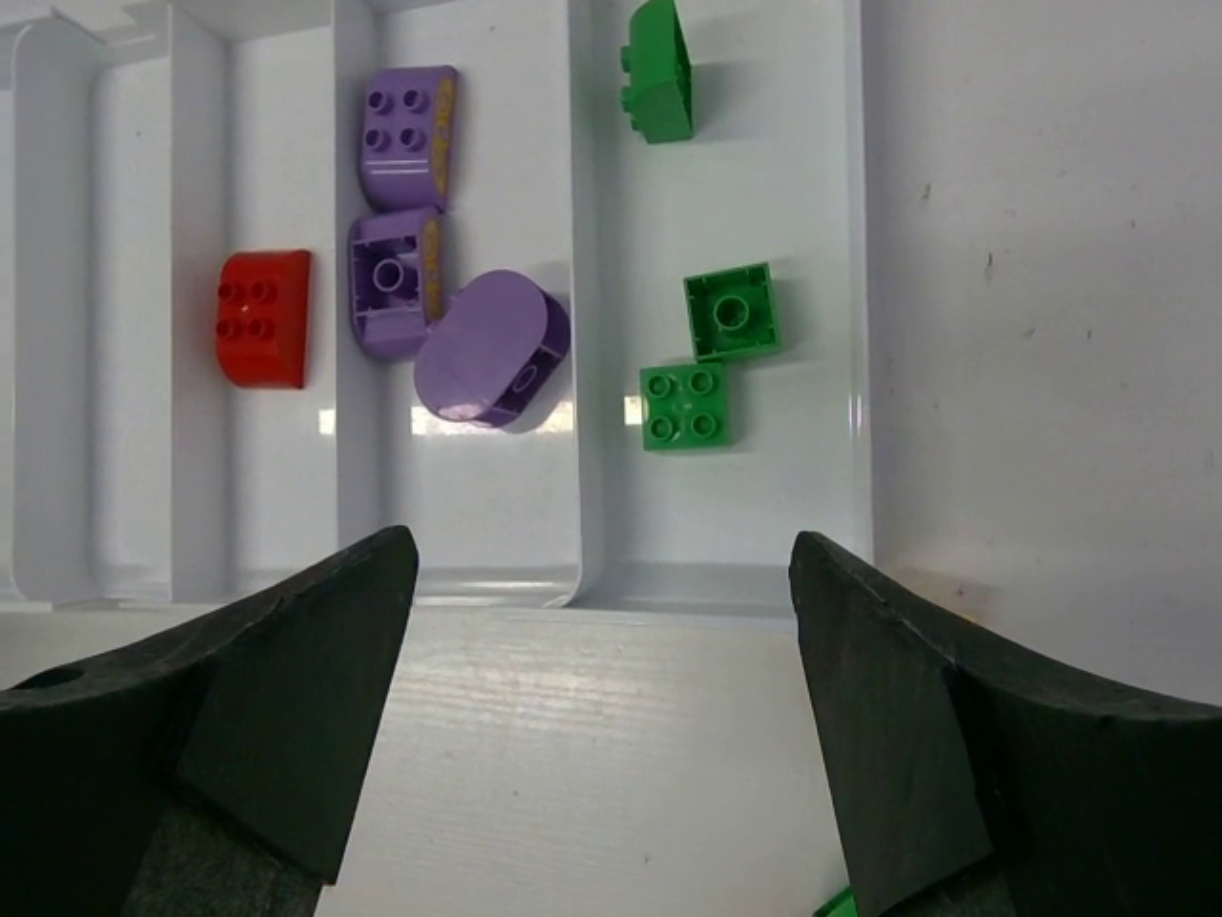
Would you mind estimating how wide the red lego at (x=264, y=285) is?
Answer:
3.6 centimeters
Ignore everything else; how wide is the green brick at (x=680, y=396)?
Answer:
3.1 centimeters
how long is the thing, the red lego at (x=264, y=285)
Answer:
6.0 centimeters
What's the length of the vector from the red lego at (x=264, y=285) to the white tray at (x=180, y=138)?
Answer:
8.3 centimeters
